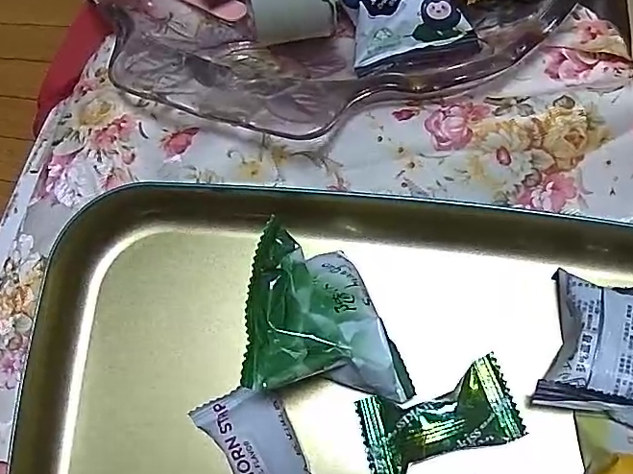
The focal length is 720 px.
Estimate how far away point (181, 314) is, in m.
0.274
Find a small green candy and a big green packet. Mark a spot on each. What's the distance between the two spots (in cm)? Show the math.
Small green candy: at (438, 421), depth ≈ 25.8 cm
Big green packet: at (305, 318), depth ≈ 24.5 cm
Difference in the image plane ≈ 5.9 cm
Depth difference = 25.8 − 24.5 = 1.3 cm
Total distance = √(difference in the image plane² + depth difference²) = √(5.9² + 1.3²) = 6.0 cm
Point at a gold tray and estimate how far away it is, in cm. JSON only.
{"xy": [32, 391], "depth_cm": 24.9}
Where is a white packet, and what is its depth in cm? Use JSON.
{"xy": [263, 462], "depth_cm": 25.0}
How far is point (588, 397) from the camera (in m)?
0.245
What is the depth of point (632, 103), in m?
0.263
